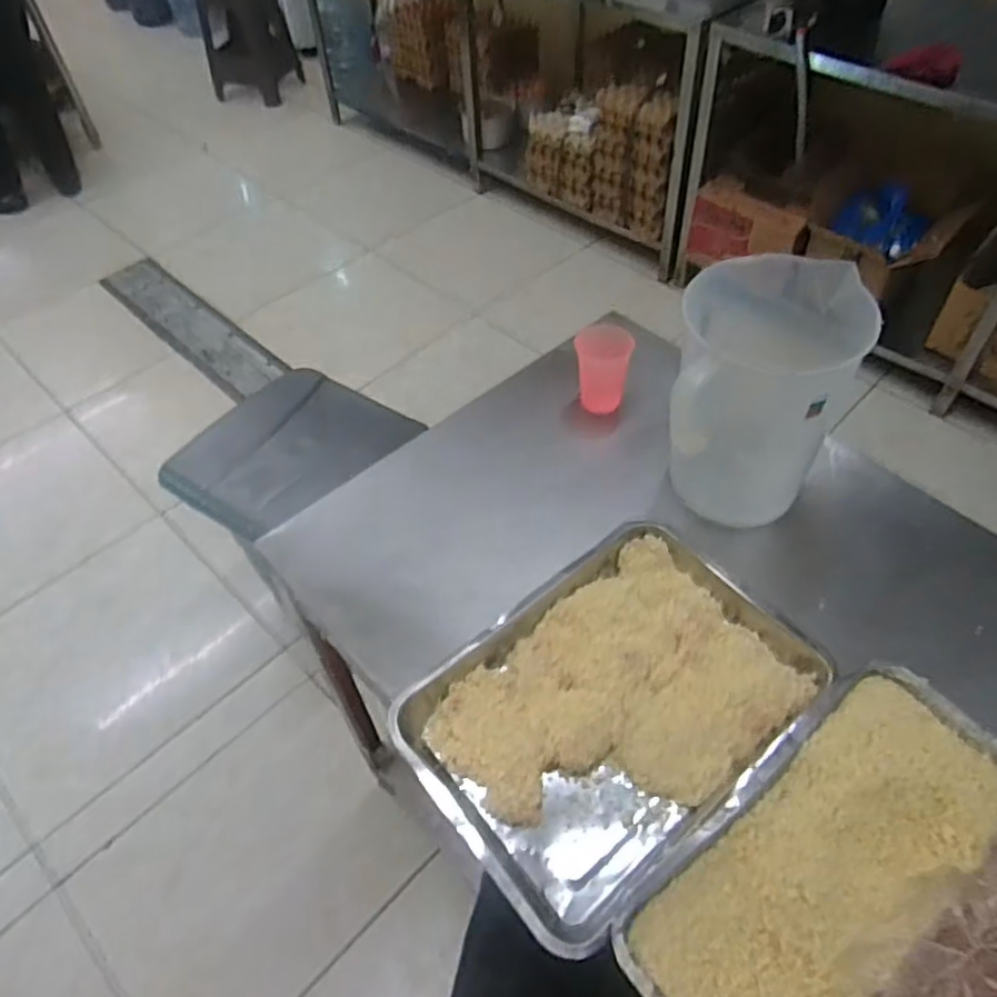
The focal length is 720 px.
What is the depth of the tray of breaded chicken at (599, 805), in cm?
73.6
